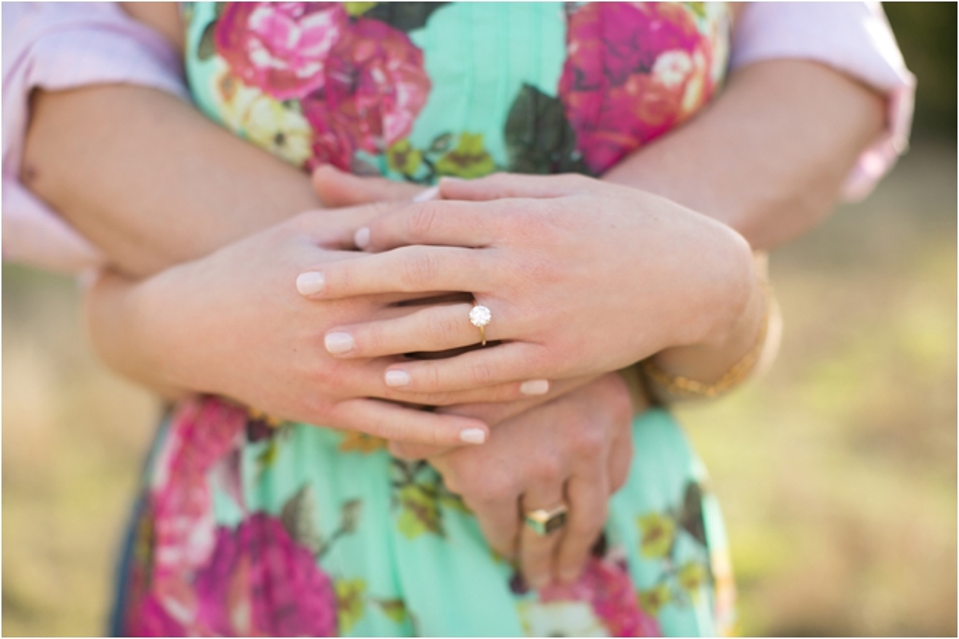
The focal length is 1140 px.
What's the range from the camera to the gold bracelet? Answer in a sentence.
It's 44.5 cm away.

